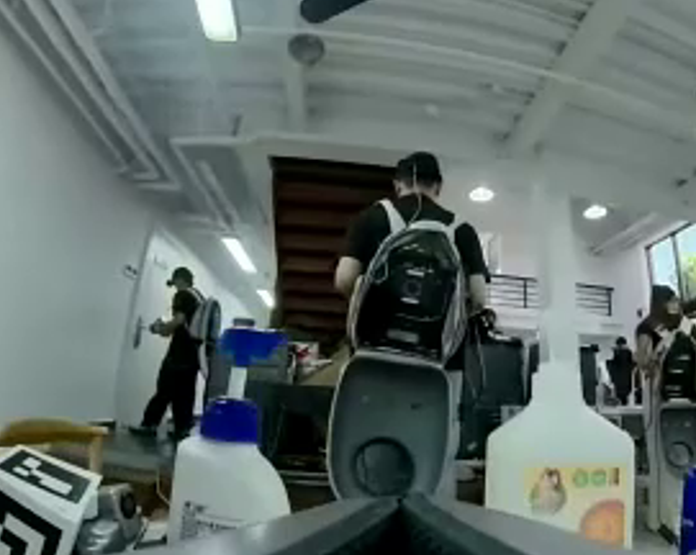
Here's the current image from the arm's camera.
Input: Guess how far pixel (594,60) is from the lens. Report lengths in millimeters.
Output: 1788 millimeters.
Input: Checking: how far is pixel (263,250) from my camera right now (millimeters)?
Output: 5022 millimeters.
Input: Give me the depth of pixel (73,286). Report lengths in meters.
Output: 2.725 meters.
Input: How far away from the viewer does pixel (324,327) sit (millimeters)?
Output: 4423 millimeters.
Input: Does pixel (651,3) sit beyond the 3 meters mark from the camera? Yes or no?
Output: No.
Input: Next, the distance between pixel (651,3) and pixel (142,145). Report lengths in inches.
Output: 139.8 inches.
